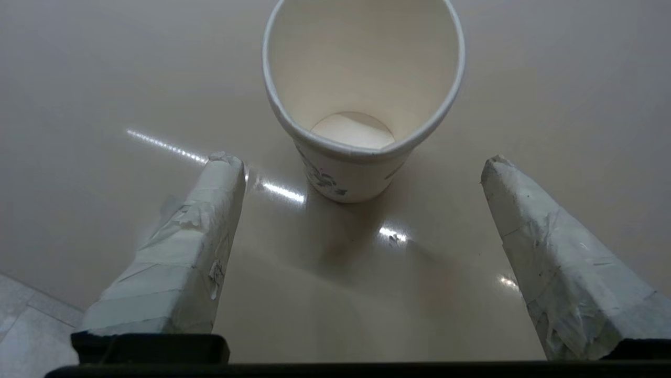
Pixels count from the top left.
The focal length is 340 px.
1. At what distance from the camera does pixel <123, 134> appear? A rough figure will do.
21 centimetres
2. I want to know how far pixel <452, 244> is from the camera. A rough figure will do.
18 centimetres
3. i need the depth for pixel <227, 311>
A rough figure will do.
17 centimetres
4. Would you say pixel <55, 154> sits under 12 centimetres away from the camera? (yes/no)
no
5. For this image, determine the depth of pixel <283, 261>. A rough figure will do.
18 centimetres
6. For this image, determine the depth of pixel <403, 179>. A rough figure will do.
19 centimetres
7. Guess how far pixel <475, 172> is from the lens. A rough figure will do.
20 centimetres
